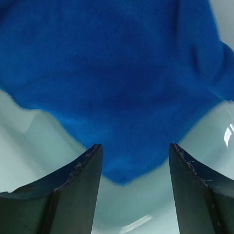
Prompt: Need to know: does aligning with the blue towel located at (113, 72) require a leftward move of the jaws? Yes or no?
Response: yes

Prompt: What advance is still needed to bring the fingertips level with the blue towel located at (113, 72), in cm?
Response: 7.2 centimeters

